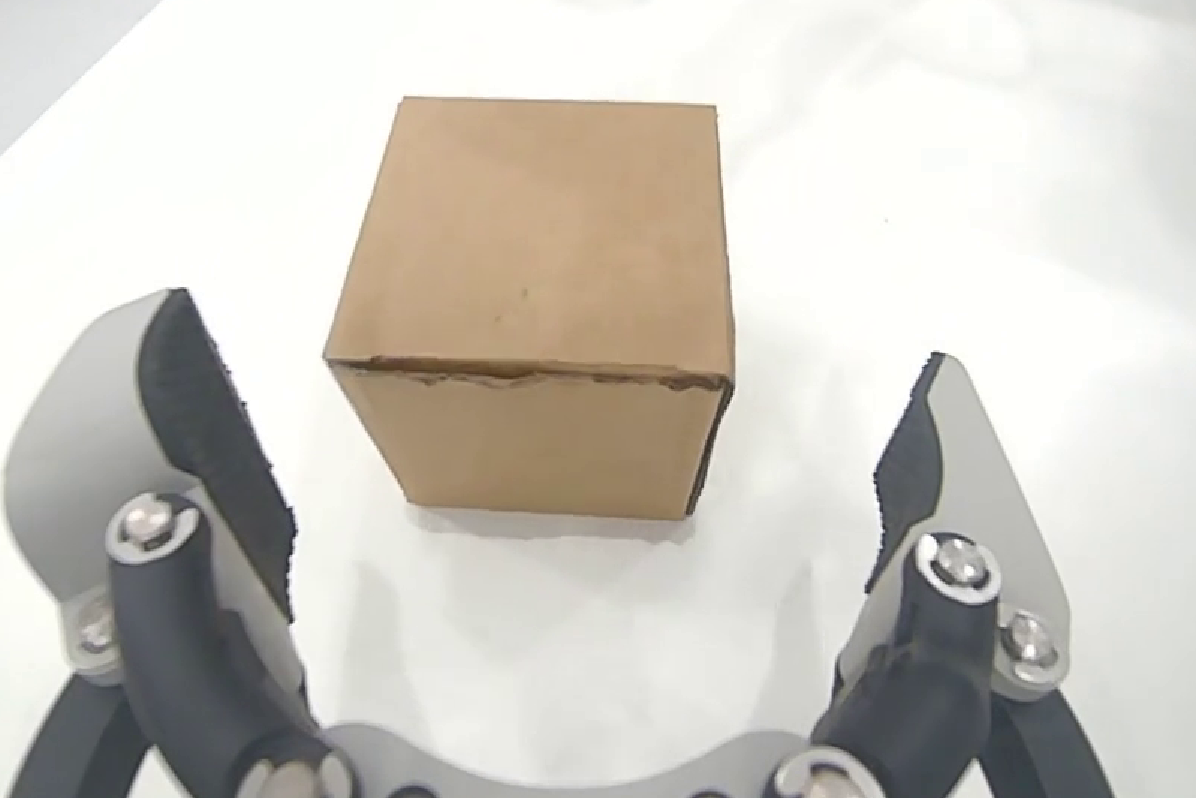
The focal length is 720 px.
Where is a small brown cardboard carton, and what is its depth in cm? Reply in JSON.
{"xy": [539, 321], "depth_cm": 14.5}
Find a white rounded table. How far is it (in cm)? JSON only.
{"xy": [973, 125], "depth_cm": 28.8}
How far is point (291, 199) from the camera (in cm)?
28.2
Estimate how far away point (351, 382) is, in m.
0.149
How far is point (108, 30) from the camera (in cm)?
146.6
